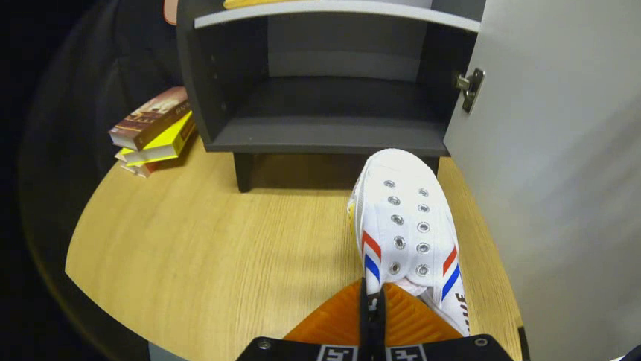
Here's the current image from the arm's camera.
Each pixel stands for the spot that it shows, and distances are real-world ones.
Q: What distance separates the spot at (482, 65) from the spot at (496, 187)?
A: about 15.8 cm
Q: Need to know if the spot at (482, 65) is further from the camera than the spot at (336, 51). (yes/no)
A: no
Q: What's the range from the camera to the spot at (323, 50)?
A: about 45.0 cm
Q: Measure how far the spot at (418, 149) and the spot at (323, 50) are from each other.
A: about 33.2 cm
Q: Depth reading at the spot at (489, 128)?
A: about 20.3 cm
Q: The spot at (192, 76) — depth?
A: about 24.1 cm
